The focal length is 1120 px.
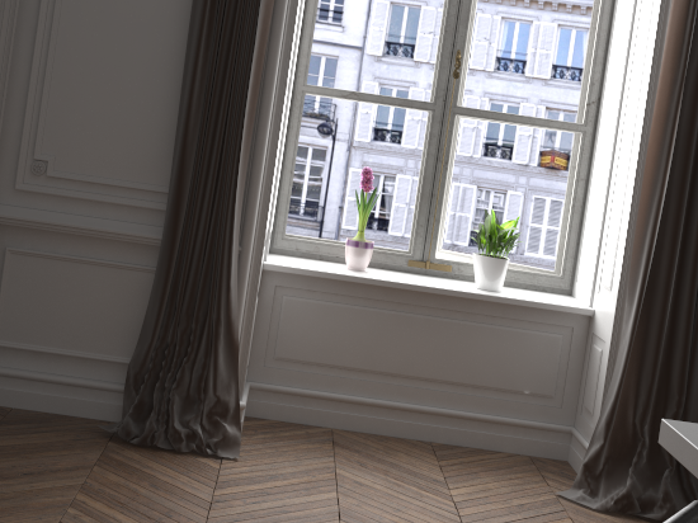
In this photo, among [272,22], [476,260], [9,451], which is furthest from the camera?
[476,260]

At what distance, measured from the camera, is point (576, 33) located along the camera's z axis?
8014 millimetres

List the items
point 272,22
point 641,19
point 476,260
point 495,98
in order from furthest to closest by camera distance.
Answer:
point 495,98 > point 476,260 > point 641,19 > point 272,22

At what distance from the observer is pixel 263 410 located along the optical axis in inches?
200

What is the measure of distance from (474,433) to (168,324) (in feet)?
4.89

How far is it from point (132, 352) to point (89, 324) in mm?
212

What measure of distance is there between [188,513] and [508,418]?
5.97 feet

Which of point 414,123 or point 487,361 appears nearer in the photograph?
point 487,361

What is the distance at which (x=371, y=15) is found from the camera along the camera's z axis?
26.3ft

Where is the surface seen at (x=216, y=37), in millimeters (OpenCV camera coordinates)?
(-534, -900, 4440)

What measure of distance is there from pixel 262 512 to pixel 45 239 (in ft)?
4.94

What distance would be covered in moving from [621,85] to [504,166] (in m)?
3.21

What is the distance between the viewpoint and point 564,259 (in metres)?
5.37

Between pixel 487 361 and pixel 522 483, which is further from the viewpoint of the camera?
pixel 487 361

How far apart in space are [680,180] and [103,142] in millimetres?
2344

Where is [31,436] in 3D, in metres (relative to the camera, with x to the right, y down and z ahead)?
(-1.21, 0.66, 4.33)

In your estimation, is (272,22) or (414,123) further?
(414,123)

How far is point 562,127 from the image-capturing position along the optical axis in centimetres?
529

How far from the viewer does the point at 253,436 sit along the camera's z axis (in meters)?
4.78

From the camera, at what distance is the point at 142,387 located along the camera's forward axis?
4520 millimetres

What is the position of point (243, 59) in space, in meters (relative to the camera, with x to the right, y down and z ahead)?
(-0.43, -0.81, 4.44)

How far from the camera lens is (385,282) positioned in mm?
4977

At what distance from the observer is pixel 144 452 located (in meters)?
4.35
